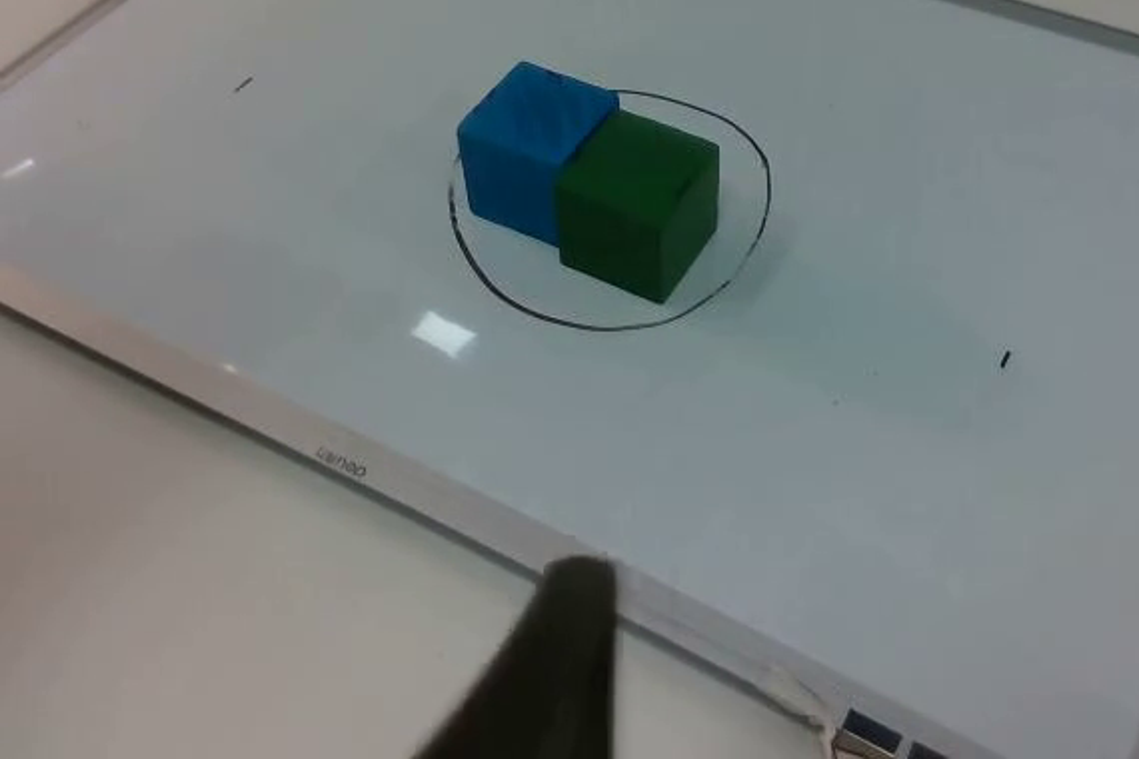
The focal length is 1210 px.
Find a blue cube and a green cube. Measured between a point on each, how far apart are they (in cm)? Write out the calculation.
Blue cube: at (540, 114), depth ≈ 49.6 cm
Green cube: at (636, 194), depth ≈ 46.8 cm
Difference across the image ≈ 5.3 cm
Depth difference = 49.6 − 46.8 = 2.8 cm
Straight-line distance = √(difference across the image² + depth difference²) = √(5.3² + 2.8²) = 6.0 cm
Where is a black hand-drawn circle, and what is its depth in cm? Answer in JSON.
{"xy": [490, 284], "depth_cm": 50.7}
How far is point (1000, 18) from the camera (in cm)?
61.8
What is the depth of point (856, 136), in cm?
56.3
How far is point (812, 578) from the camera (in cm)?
41.5
